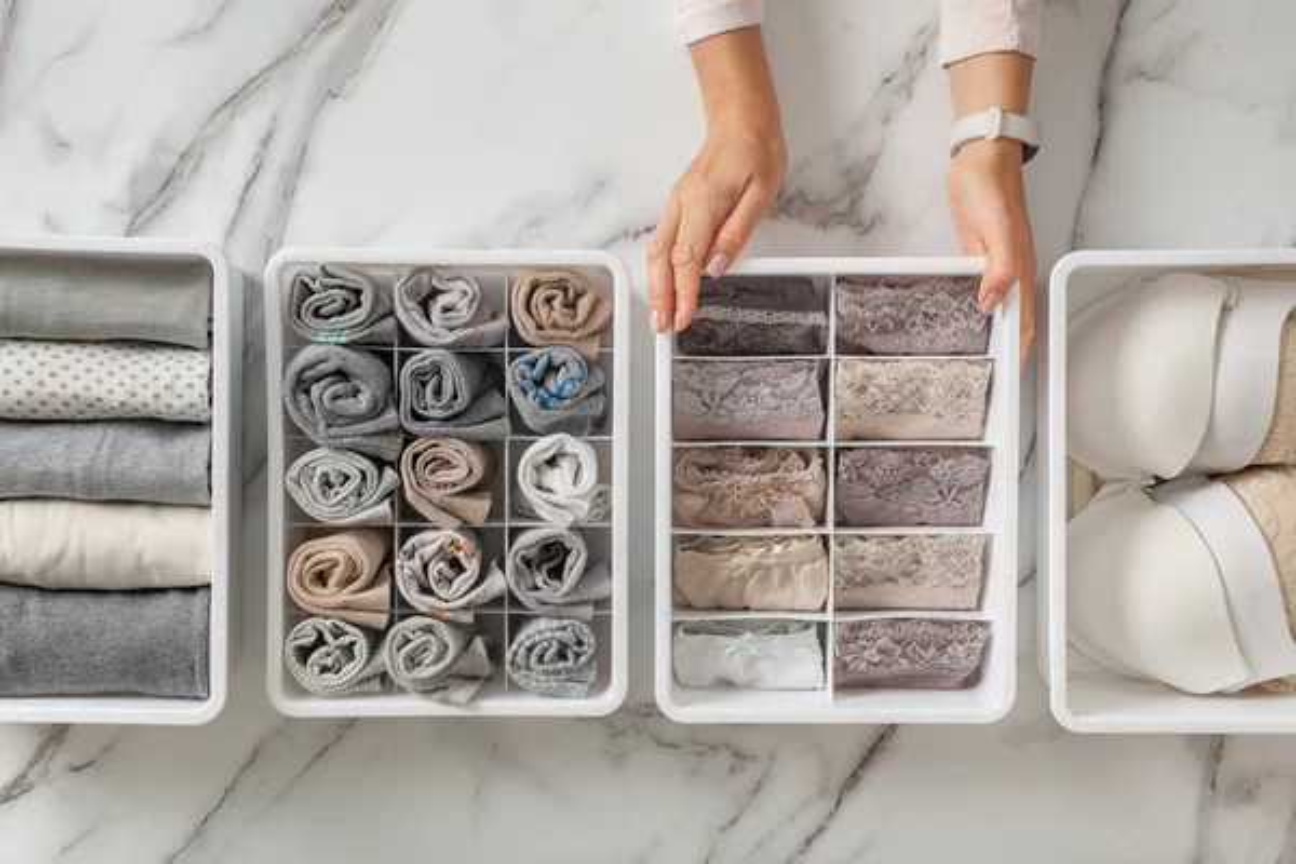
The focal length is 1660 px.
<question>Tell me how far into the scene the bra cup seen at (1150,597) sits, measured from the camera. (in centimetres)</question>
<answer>112.6 centimetres</answer>
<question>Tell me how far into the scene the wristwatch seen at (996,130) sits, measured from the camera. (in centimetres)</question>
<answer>113.3 centimetres</answer>
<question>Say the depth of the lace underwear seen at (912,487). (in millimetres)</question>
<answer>1139 millimetres</answer>
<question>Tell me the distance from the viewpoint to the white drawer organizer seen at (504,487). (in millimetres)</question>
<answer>1167 millimetres</answer>
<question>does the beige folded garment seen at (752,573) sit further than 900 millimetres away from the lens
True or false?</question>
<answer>true</answer>
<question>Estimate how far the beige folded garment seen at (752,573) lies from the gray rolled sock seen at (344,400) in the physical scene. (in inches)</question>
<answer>11.8 inches</answer>
